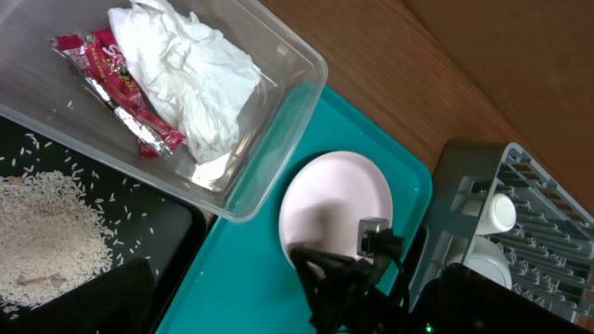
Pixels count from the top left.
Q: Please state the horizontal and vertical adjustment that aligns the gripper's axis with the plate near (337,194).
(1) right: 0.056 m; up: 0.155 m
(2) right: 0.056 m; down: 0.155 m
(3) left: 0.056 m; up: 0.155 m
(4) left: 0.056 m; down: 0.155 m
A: 2
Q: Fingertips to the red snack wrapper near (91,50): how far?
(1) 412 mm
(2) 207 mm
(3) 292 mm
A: 3
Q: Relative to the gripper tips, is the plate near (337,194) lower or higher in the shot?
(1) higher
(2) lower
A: 1
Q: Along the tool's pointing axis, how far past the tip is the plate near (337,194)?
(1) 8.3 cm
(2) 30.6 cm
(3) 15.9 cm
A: 2
